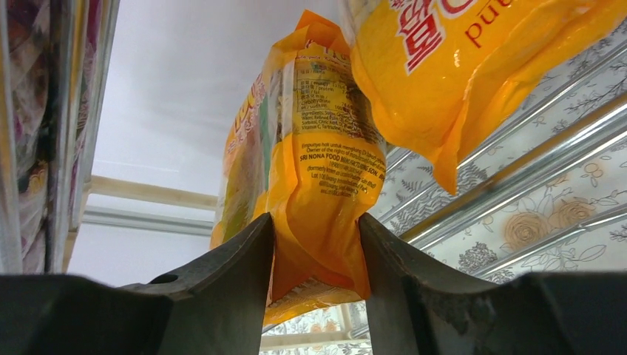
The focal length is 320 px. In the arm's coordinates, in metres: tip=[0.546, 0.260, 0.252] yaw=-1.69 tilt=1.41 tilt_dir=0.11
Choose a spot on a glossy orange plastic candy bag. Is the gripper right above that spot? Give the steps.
Glossy orange plastic candy bag: pixel (326, 163)
Going straight down, the gripper lands at: (549, 264)
Error right in the image ≈ 0.026 m (as if seen from straight overhead; perspective puts the point's pixel left of the landing spot)
Error up in the image ≈ 0.014 m
Image right, in the arm's axes = (cos(yaw), sin(yaw)) = (cos(-1.69), sin(-1.69)) = (-0.119, -0.993)
Image up, in the arm's axes = (-sin(yaw), cos(yaw)) = (0.993, -0.119)
Move = error right × image right + error up × image up = 0.026 × (-0.119, -0.993) + 0.014 × (0.993, -0.119) = (0.011, -0.027) m
Target = tip + move = (0.546, 0.260) + (0.011, -0.027) = (0.557, 0.233) m
Distance to move = √(0.011² + (-0.027)²) = 0.029 m
Lined up (within 0.02 m)? 0.029 ≥ 0.02, so no
